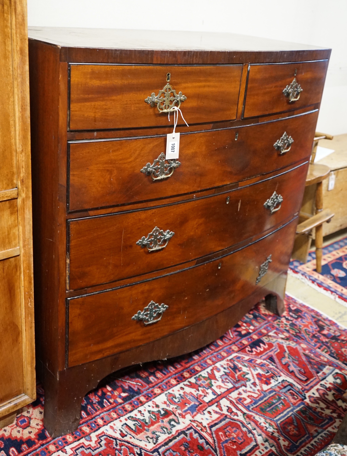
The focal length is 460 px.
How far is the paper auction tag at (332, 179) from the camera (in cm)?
274.8
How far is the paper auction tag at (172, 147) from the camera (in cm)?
134.3
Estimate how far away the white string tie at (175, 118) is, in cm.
131.2
